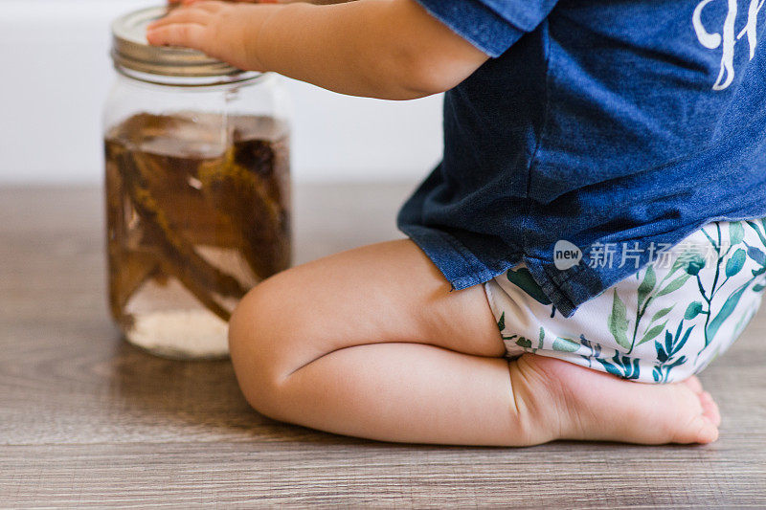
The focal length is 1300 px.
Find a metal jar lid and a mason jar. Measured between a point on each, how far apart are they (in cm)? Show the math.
Metal jar lid: pixel (159, 55), depth ≈ 89.5 cm
Mason jar: pixel (190, 190), depth ≈ 92.0 cm
Difference across the image ≈ 9.3 cm
Depth difference = 92.0 − 89.5 = 2.5 cm
Total distance = √(difference across the image² + depth difference²) = √(9.3² + 2.5²) = 9.6 cm
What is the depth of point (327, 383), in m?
0.866
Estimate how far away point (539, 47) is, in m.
0.775
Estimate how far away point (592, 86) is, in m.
0.775
